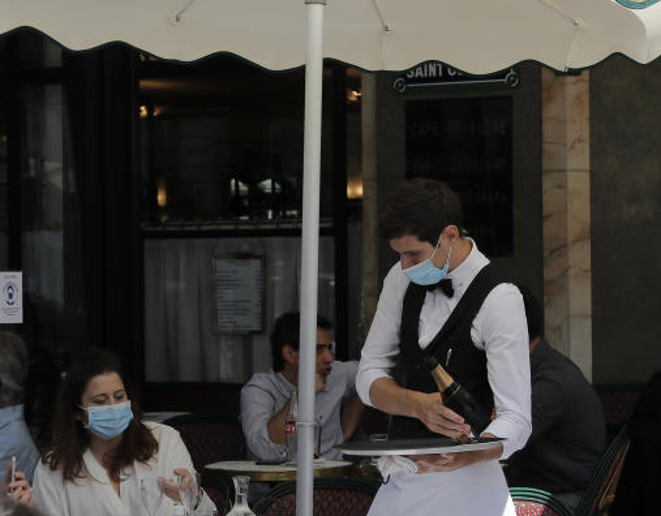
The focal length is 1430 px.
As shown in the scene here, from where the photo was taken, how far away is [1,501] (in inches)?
63.5

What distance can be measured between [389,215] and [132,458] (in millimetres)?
1601

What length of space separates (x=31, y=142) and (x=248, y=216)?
1872mm

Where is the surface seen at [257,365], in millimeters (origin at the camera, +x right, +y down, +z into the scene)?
(-490, 722, 9551)

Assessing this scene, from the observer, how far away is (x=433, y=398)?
13.2 feet

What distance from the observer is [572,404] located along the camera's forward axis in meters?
5.90

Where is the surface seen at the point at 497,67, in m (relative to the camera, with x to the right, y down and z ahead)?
(0.59, -0.67, 5.07)

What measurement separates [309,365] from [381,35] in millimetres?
1735

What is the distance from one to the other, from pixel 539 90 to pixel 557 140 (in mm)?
309

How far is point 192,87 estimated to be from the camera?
9.55 metres

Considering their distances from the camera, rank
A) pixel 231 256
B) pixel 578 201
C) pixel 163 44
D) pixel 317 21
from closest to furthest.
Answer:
pixel 317 21 < pixel 163 44 < pixel 578 201 < pixel 231 256

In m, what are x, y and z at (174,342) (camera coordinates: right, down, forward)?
(-1.06, 0.57, 9.68)

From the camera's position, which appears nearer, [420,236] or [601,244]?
[420,236]

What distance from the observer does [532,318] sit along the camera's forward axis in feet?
19.1

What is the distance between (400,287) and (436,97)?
13.9ft

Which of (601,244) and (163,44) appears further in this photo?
(601,244)

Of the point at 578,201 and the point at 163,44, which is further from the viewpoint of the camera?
the point at 578,201

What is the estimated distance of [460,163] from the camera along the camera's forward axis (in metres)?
8.34

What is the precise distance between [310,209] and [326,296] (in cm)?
500

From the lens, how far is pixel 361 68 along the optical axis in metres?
5.30

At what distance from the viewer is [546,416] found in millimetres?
5856

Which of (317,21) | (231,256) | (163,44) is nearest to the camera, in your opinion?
(317,21)

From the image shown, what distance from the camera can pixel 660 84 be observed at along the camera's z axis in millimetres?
8193
